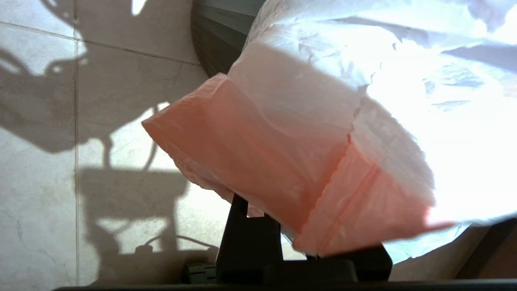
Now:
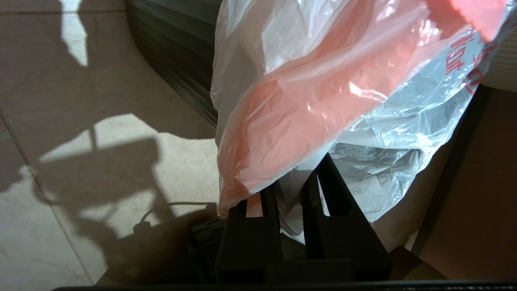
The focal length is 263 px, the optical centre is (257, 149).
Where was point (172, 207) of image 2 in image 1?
[178, 239]
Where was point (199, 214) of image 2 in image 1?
[200, 253]
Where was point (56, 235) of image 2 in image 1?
[69, 233]
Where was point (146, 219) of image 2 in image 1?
[151, 243]
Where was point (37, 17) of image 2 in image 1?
[137, 56]
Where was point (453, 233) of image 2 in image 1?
out of view
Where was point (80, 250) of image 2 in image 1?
[82, 254]
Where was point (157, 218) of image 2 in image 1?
[161, 246]
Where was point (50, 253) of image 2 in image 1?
[56, 248]
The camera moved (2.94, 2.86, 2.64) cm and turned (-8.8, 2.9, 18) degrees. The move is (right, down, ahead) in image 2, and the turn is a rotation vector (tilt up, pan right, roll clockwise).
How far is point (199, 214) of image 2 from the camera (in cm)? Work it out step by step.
Match in image 1: (200, 253)
Lens distortion: small
Without the rotation = (200, 253) rotated by (8.8, -2.9, -18) degrees = (217, 224)
Parallax in x = 217 − 199 = 18 px
Pixels from centre = 217 − 257 = -40 px
Depth = (focal length × move right − pixels from centre × move ahead) ÷ parallax = (263 × 2.94 − (-40) × 2.64) ÷ 18 = (773.22 − (-105.6)) ÷ 18 = 878.82 ÷ 18 = 48.8 cm
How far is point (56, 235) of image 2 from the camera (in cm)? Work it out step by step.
Match in image 1: (69, 233)
Lens distortion: small
Without the rotation = (69, 233) rotated by (8.8, -2.9, -18) degrees = (88, 247)
Parallax in x = 88 − 56 = 32 px
Pixels from centre = 88 − 257 = -169 px
Depth = (focal length × move right − pixels from centre × move ahead) ÷ parallax = (263 × 2.94 − (-169) × 2.64) ÷ 32 = (773.22 − (-446.16)) ÷ 32 = 1219.38 ÷ 32 = 38.1 cm
